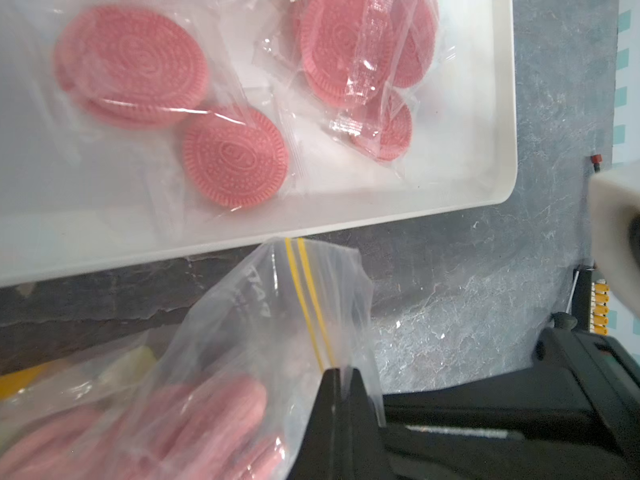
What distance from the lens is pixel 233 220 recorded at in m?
0.128

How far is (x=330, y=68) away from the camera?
0.127 meters

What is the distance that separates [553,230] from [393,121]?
0.937ft

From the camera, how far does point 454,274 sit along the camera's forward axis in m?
0.217

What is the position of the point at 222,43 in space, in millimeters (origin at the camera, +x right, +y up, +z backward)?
(-42, 81, -120)

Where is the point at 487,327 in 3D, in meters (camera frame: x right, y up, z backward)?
(0.159, -0.077, -0.245)

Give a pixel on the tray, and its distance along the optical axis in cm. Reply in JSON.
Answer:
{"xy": [76, 225], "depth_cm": 10.4}

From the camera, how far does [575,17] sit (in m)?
0.311

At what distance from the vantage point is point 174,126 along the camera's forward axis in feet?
0.374

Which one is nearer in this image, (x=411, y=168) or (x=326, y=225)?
(x=326, y=225)

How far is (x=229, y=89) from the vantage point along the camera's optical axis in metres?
0.119

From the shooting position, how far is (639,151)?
0.399 meters

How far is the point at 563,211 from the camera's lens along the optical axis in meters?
0.315

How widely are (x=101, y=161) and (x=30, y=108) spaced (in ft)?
0.076

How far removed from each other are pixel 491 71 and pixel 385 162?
0.459 feet

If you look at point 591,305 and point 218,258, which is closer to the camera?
point 218,258

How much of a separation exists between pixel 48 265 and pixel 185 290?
4.4cm

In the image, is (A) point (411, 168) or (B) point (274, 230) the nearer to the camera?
(B) point (274, 230)
